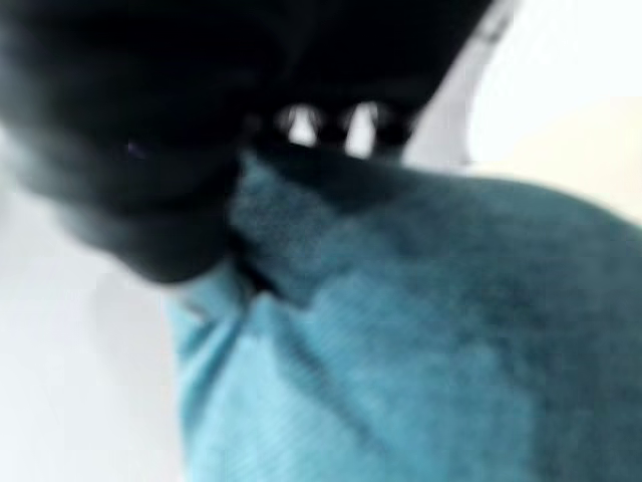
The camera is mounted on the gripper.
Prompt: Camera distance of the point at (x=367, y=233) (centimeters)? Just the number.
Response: 8.1

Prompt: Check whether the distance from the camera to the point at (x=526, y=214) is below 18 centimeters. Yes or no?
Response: yes

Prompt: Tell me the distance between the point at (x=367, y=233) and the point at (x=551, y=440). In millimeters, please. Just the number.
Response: 57

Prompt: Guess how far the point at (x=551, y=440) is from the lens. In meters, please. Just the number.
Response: 0.062

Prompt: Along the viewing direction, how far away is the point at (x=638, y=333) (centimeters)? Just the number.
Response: 7.0

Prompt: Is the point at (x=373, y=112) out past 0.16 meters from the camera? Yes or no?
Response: no

